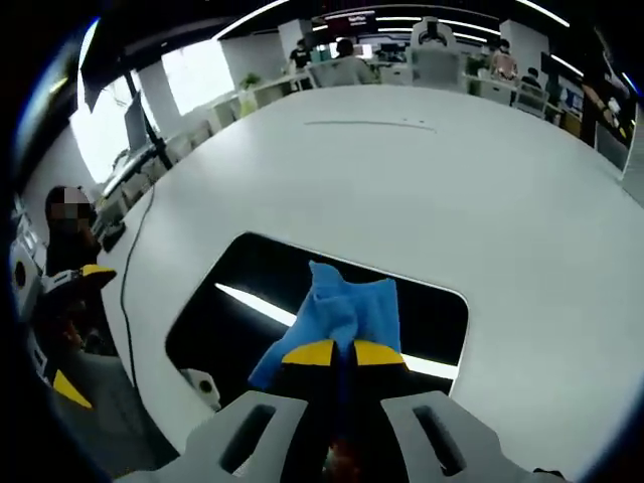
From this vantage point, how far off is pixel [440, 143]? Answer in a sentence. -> Relative to the camera, pixel [440, 143] sits at a depth of 29.2 centimetres.
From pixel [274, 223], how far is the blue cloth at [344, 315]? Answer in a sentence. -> Measured point to point, pixel [274, 223] and the blue cloth at [344, 315] are 14.7 centimetres apart.
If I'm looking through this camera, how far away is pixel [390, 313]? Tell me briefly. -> The picture puts pixel [390, 313] at a depth of 11.6 centimetres.
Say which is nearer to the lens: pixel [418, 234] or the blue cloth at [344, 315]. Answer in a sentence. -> Comparing pixel [418, 234] with the blue cloth at [344, 315], the nearer to the camera is the blue cloth at [344, 315].
